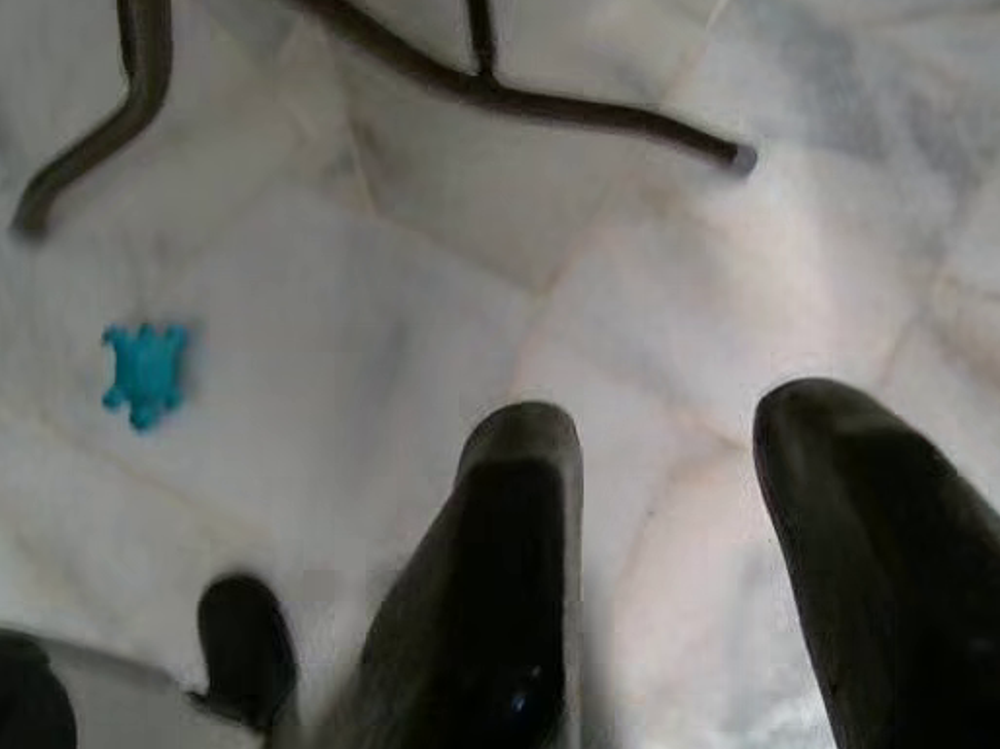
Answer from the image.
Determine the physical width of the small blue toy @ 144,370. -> 5.8 cm or so.
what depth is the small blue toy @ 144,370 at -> Its depth is about 65.1 cm.
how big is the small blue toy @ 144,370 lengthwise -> Estimated 9.0 cm.
